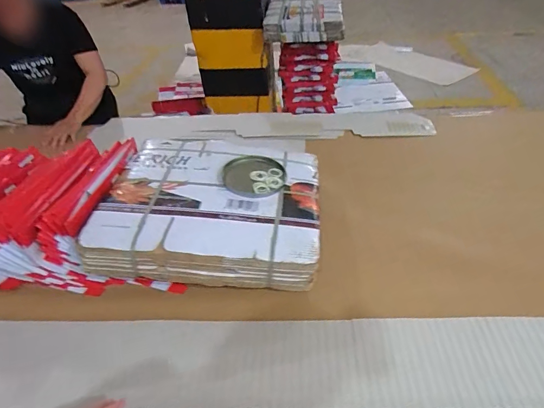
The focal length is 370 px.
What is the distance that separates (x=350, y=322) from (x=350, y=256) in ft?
0.774

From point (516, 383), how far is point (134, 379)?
0.675 metres

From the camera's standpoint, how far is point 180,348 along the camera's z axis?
0.737 metres

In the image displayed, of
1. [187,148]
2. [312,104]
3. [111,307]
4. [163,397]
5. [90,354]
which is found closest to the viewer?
[163,397]

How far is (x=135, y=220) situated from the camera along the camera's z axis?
857 millimetres

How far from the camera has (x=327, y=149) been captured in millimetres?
1296

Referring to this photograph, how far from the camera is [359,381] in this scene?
0.644 m

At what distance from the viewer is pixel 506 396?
59.3 cm

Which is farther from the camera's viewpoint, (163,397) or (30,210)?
(30,210)

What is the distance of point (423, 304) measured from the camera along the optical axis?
2.766ft

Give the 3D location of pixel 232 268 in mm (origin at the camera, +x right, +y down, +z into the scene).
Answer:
(-83, 139, 800)

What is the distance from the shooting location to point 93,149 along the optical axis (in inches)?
43.72

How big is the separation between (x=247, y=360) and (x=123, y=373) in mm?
229

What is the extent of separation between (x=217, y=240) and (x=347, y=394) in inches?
15.52

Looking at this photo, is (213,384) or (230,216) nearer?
(213,384)

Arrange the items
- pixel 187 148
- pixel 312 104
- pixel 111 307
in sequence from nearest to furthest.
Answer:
pixel 111 307 → pixel 187 148 → pixel 312 104

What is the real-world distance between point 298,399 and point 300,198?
0.461 m

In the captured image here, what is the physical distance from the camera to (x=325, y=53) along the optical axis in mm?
2298

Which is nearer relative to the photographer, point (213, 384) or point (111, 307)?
point (213, 384)

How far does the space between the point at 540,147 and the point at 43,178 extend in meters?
1.461

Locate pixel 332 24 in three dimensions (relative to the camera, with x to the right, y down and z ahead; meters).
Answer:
(0.347, -1.026, 2.093)

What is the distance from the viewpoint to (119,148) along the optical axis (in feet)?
3.509

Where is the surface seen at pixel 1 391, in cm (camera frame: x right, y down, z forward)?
(-48.7, 33.9, 69.1)
